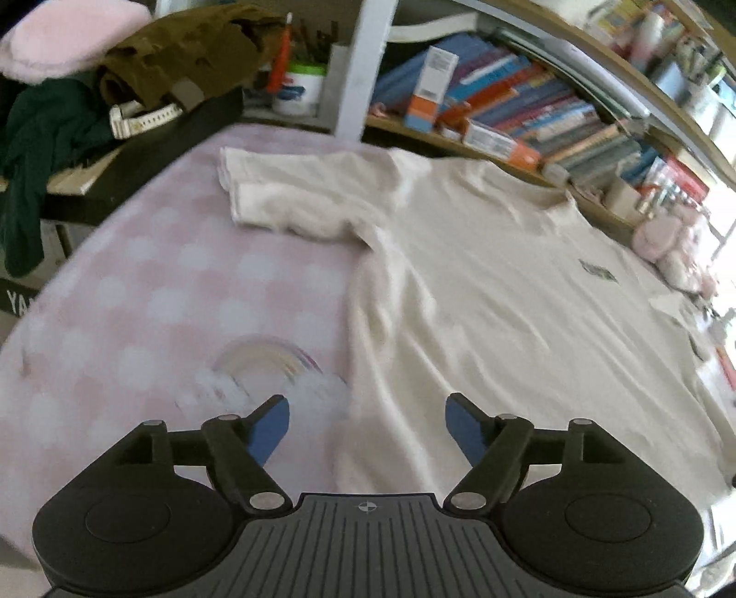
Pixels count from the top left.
Who's farther from the camera here, the pink table mat seen at (152, 294) or the cream T-shirt seen at (483, 294)? Comparing the pink table mat seen at (152, 294) with the cream T-shirt seen at (483, 294), the object at greater depth is the cream T-shirt.
distance the cream T-shirt seen at (483, 294) and the pink table mat seen at (152, 294)
Roughly is fine. The cream T-shirt seen at (483, 294) and the pink table mat seen at (152, 294) are 0.27 m apart.
From the camera, how far is pixel (404, 238)? Roughly is fine. Pixel (404, 238) is at a depth of 0.32 m.
Would you say pixel (253, 338) sits under 0.27 m away from the camera? Reply YES or NO. YES
I want to know how far pixel (213, 337) is from the camera. Roughly is fine. The distance between the lens and pixel (213, 337) is 0.20 m.
Can you tell me whether pixel (189, 347) or pixel (334, 324) is closer to the camera? Out of pixel (189, 347) and pixel (334, 324), closest to the camera is pixel (189, 347).
